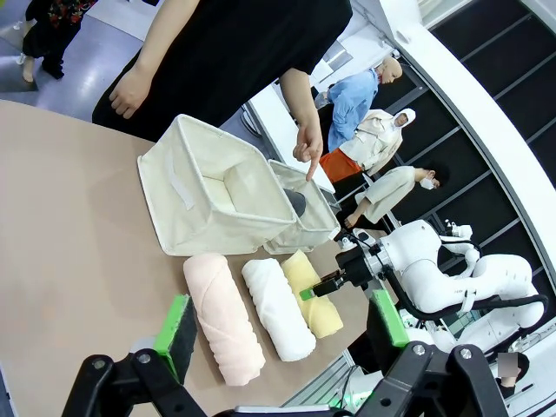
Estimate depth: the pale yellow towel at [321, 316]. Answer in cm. About 69.3 cm.
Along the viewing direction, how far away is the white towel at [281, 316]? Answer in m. 0.571 m or so.
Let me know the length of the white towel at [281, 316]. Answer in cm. 21.3 cm.
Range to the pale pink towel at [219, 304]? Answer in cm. 46.0 cm, roughly.
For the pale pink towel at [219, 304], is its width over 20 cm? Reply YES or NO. NO
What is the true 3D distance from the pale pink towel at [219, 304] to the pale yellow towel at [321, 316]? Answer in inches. Around 12.5 in, point to point.
